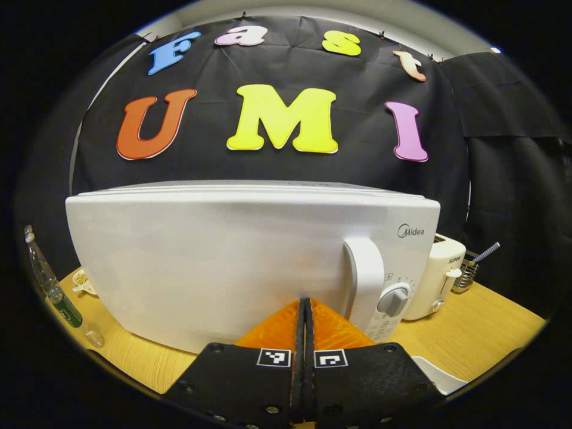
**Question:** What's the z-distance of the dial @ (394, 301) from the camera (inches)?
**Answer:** 5.4 inches

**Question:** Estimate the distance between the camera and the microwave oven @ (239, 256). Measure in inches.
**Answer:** 4.6 inches

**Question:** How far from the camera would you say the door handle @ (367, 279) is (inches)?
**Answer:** 4.1 inches

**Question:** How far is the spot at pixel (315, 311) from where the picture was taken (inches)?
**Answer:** 4.5 inches

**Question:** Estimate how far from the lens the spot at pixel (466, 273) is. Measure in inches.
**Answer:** 9.9 inches

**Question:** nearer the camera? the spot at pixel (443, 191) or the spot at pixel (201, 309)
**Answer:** The spot at pixel (201, 309)

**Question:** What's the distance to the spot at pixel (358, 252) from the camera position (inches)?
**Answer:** 4.5 inches

